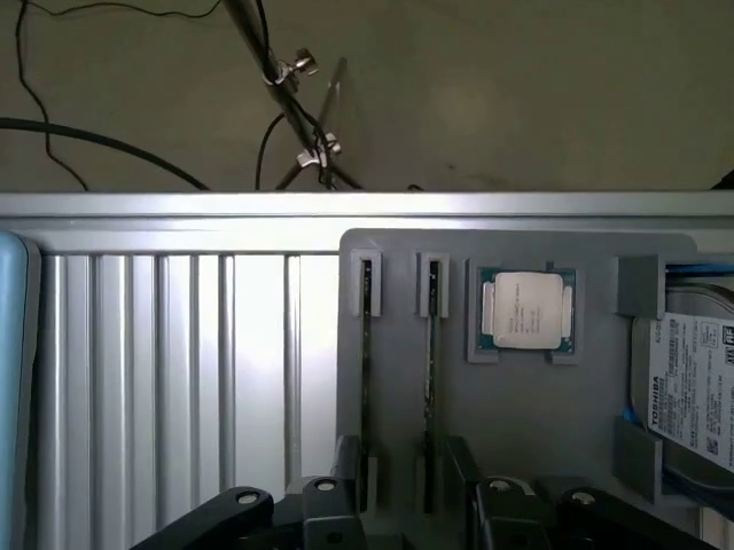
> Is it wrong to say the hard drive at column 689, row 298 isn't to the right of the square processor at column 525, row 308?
yes
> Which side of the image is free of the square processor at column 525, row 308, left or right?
left
